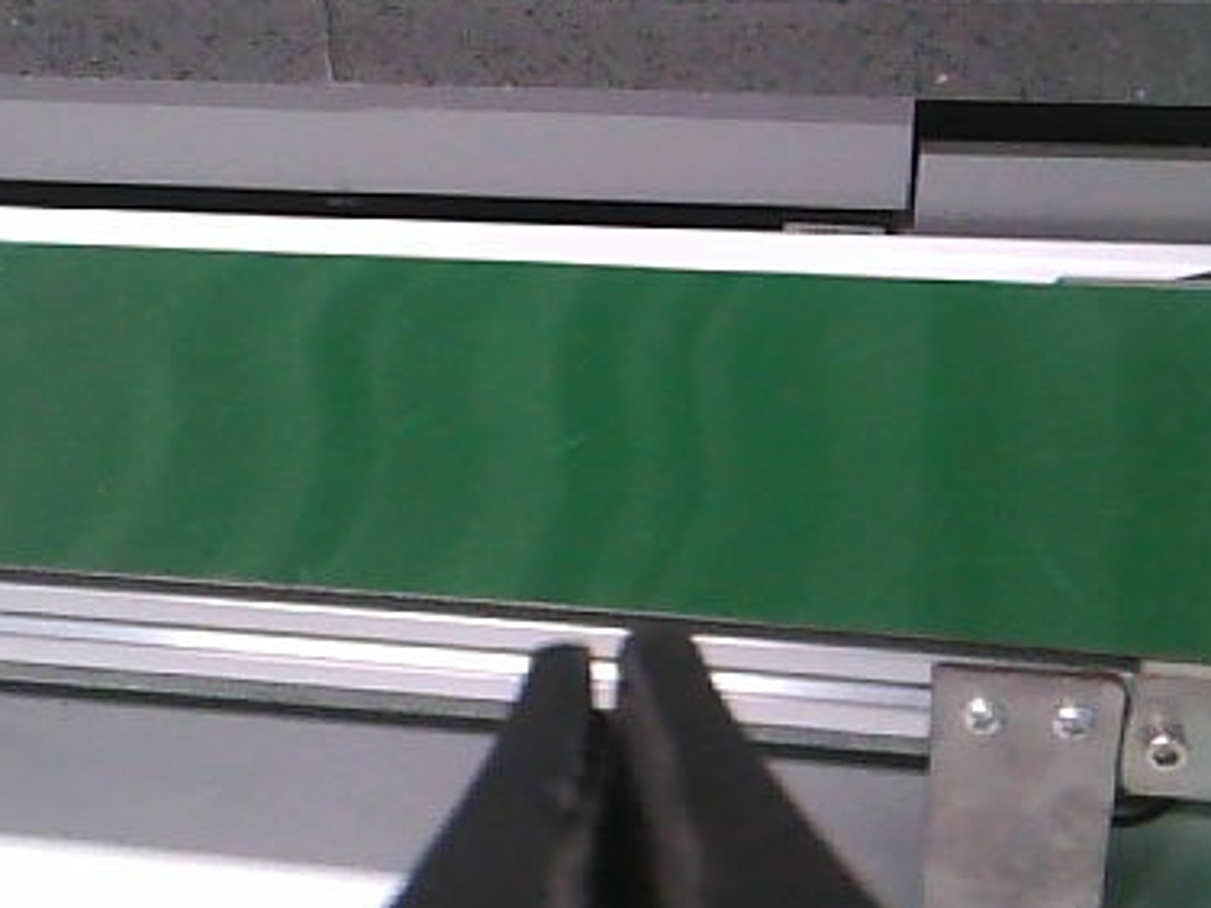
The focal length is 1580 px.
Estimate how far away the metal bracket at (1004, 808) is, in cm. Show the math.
Actual span ≈ 3.3 cm
Edge pixels: (928, 804), (1108, 815)
Span in pixels = √((1108 - 928)² + (815 - 804)²) = 180 px
Distance from the camera = focal length · actual span / span in pixels = 1580 · 3.3 / 180 = 29.0 cm
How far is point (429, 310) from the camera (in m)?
0.417
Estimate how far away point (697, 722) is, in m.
0.098
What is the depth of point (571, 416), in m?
0.368
